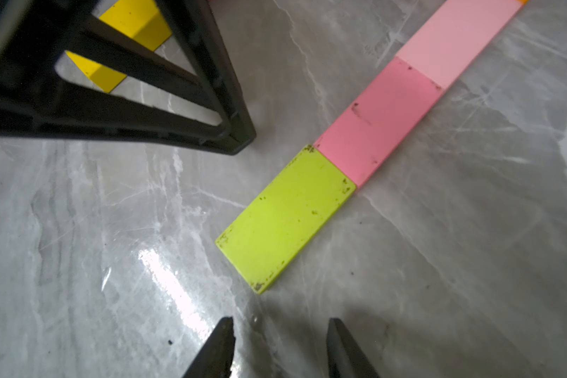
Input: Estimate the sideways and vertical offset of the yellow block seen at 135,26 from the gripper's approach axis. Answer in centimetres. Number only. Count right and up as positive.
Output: (-8.7, 10.9)
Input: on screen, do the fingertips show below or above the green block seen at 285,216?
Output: below
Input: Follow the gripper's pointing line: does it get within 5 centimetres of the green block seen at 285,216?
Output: yes
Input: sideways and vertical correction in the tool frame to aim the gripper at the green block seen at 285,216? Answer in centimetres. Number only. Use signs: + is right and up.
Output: (0.2, 3.4)
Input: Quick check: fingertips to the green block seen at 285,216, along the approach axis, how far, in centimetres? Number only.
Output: 2.7
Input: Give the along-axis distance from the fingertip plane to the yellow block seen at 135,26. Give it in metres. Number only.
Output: 0.104
